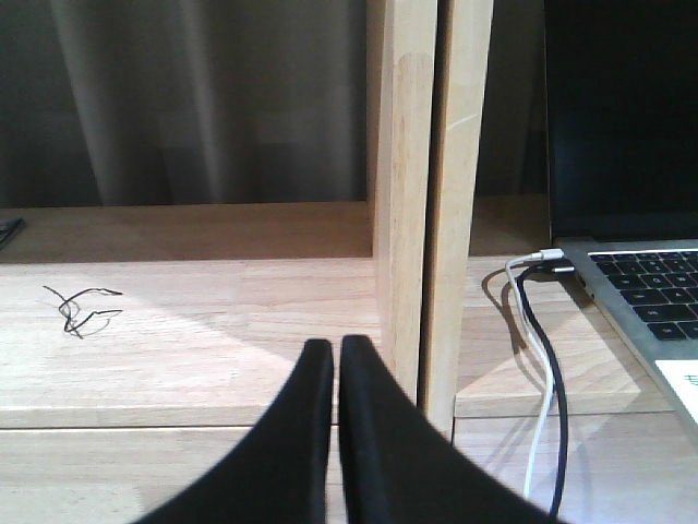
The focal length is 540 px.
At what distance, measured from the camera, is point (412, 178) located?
257 mm

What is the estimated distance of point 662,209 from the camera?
0.488m

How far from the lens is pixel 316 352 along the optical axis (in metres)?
0.109

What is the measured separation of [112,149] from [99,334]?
1.047ft

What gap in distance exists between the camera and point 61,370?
357mm

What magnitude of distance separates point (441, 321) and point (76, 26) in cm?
51.8

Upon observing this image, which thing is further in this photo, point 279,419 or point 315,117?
point 315,117

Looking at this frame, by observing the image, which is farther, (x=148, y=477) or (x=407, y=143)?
(x=148, y=477)

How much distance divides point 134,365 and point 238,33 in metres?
0.384

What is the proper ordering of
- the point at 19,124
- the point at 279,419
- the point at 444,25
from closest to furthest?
the point at 279,419 < the point at 444,25 < the point at 19,124

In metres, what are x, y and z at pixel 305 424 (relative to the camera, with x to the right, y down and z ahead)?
(-0.005, 0.028, 0.081)

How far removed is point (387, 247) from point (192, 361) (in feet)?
0.520

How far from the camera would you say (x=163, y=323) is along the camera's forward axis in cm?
39.9

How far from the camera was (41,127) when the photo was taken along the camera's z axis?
630 mm

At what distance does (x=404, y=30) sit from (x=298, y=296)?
0.244 meters

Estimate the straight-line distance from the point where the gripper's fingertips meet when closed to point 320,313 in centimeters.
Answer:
28.5

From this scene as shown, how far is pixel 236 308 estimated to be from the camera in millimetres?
414

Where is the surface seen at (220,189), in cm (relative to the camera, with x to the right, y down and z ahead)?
(-14.4, -6.1, 66.5)

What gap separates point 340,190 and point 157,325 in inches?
12.79

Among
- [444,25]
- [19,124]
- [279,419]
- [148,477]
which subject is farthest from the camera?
[19,124]

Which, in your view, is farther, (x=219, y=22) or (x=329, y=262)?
(x=219, y=22)

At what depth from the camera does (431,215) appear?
270mm

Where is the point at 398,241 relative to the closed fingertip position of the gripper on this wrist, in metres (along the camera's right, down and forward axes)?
(0.031, -0.029, 0.152)

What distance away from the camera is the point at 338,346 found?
0.110 m

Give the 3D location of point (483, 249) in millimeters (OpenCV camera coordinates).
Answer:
(140, 10, 519)

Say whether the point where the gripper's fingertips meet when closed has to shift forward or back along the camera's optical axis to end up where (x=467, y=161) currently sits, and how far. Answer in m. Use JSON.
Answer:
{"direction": "forward", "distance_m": 0.135}

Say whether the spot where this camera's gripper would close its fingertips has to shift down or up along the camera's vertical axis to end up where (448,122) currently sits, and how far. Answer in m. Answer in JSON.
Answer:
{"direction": "up", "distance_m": 0.083}
